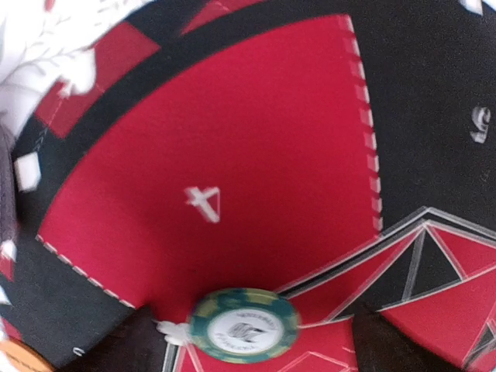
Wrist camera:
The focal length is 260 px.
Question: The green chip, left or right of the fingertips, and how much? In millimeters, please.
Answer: left 4

